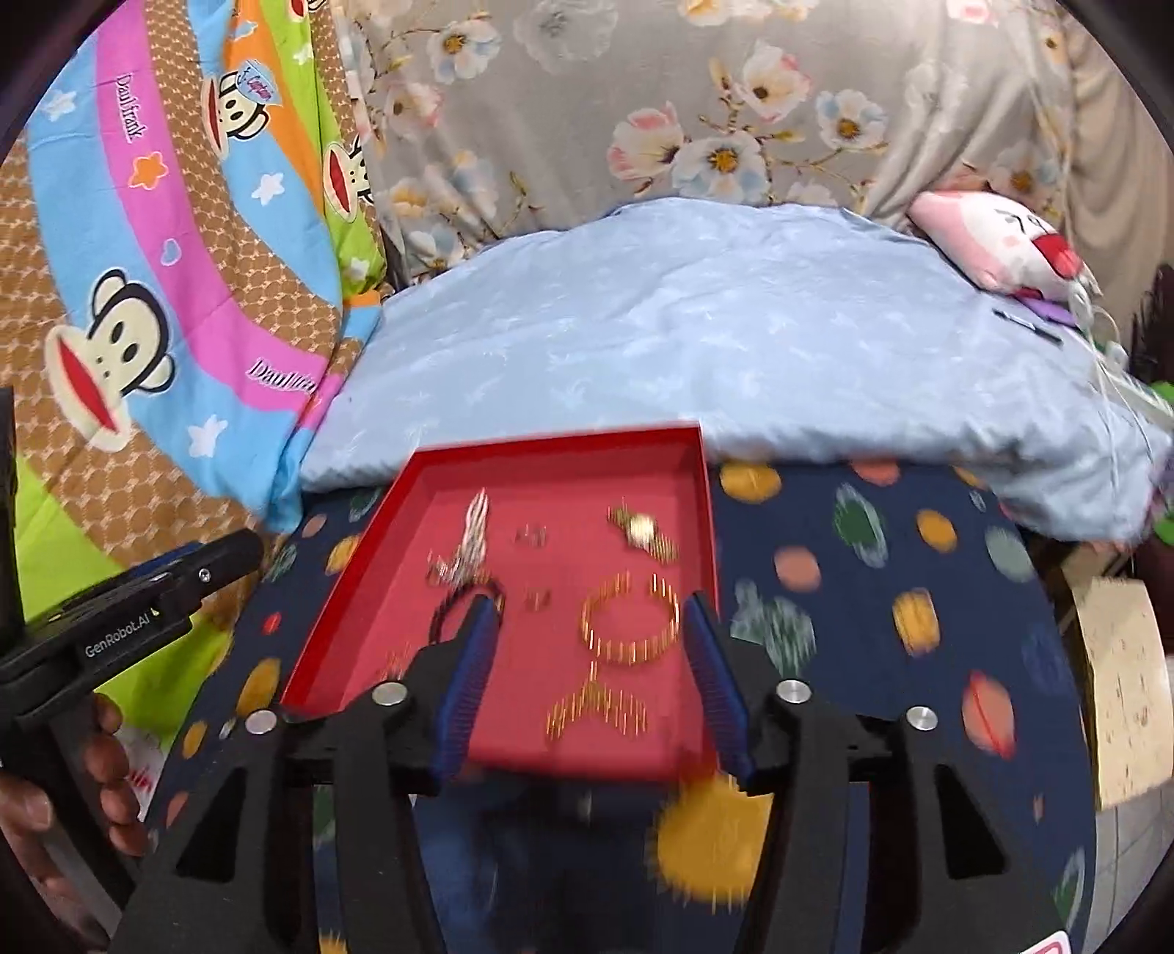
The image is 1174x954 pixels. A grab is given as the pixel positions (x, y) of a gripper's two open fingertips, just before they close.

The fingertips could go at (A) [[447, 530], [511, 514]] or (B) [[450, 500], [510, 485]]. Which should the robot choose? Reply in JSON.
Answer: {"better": "A", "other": "misses"}

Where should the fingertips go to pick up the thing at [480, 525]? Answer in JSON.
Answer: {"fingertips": [[455, 531], [499, 524]]}

